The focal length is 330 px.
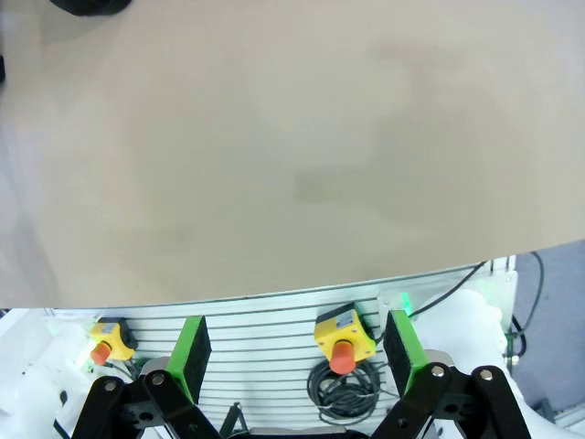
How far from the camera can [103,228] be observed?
367mm

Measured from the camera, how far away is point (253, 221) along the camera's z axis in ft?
1.101

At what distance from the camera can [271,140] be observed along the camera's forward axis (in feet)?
0.982

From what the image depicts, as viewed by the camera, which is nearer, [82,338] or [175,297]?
[175,297]

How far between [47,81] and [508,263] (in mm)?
711

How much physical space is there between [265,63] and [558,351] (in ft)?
7.076

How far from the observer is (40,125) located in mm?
322

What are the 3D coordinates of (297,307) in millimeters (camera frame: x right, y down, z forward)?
(10, 138, 547)

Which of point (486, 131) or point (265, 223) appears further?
point (265, 223)

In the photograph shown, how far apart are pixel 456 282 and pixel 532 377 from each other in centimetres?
181.0

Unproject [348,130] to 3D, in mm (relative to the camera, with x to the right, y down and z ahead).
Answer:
(51, -85, 286)

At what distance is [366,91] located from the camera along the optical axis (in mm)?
269

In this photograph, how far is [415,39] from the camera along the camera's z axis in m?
0.243

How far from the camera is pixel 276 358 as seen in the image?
1.977 ft

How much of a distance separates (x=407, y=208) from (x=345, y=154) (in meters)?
0.080

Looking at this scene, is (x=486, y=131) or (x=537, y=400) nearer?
(x=486, y=131)

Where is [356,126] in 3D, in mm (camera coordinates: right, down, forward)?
(57, -88, 283)

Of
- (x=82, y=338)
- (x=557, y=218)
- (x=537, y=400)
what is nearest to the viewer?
(x=557, y=218)

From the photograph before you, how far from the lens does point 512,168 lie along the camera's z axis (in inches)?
10.77

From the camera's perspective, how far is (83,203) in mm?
357

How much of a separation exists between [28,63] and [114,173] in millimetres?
207

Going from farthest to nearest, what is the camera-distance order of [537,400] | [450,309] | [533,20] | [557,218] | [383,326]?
[537,400] > [383,326] > [450,309] > [557,218] > [533,20]

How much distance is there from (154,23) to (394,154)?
10.46 inches
